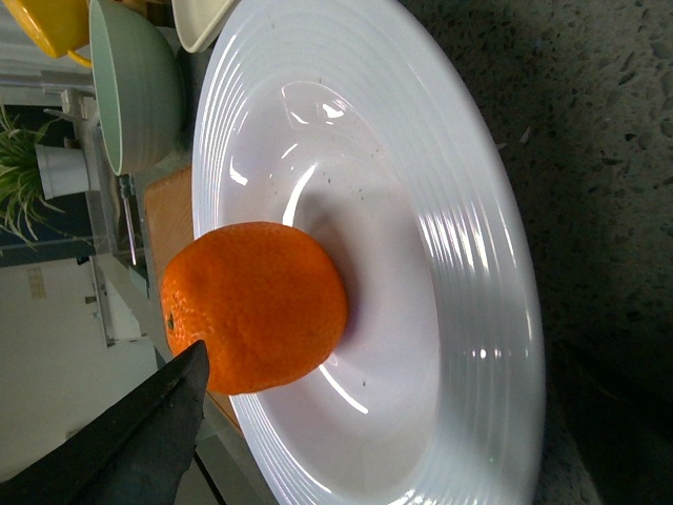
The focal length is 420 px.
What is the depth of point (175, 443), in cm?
8.3
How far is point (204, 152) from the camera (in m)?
0.21
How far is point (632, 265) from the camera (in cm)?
9.1
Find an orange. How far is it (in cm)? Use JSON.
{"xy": [253, 289], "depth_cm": 14.7}
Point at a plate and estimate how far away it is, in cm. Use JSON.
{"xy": [342, 132], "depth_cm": 15.2}
